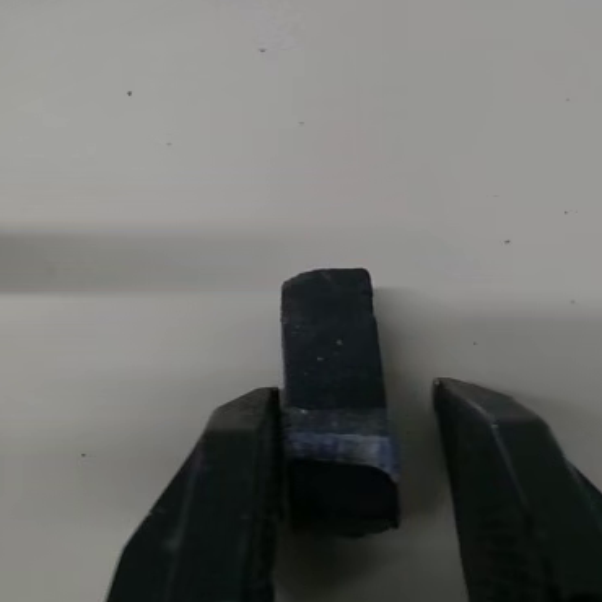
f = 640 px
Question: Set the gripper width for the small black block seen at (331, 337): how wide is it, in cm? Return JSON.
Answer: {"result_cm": 1.4}

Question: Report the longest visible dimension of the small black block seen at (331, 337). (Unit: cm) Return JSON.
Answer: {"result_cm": 4.0}

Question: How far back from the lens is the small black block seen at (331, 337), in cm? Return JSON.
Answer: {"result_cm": 9.4}

